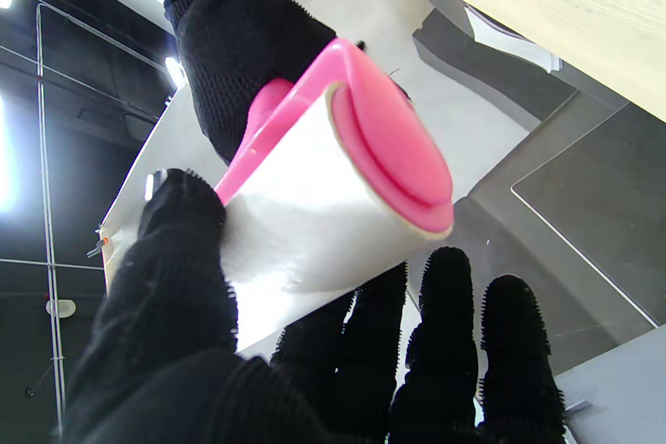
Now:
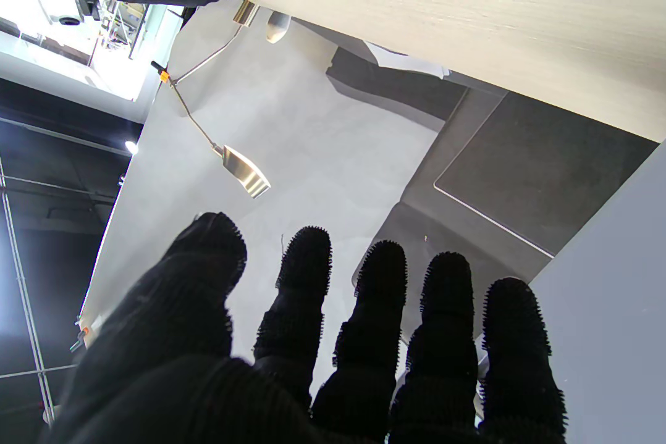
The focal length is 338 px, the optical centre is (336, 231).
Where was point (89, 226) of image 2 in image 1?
[116, 136]
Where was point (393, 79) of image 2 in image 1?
[489, 59]
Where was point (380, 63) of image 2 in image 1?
[477, 37]
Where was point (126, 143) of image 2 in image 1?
[167, 59]
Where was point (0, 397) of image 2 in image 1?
[10, 280]
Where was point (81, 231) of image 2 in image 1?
[108, 138]
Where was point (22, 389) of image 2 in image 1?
[31, 278]
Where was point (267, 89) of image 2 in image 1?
[344, 38]
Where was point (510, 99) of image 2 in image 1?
[624, 114]
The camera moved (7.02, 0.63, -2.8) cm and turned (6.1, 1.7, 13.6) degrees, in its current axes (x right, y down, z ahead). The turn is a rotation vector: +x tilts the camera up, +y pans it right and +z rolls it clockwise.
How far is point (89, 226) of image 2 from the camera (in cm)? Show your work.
In image 1: (116, 136)
Lens distortion: small
Without the rotation = (116, 136) rotated by (-6.1, -1.7, -13.6) degrees = (93, 227)
Disparity in x = 93 − 89 = 4 px, too small to triangulate
Estimated depth ≈ 378.9 cm
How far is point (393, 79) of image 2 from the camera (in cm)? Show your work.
In image 1: (489, 59)
Lens distortion: small
Without the rotation = (489, 59) rotated by (-6.1, -1.7, -13.6) degrees = (432, 76)
Disparity in x = 432 − 393 = 39 px
Pixels from centre = 432 − 336 = 96 px
Depth = (focal length × move right − pixels from centre × move ahead) / disparity = (338 × 7.02 − 96 × (-2.8)) / 39 = (2372.76 − (-268.8)) / 39 = 2641.56 / 39 = 67.7 cm
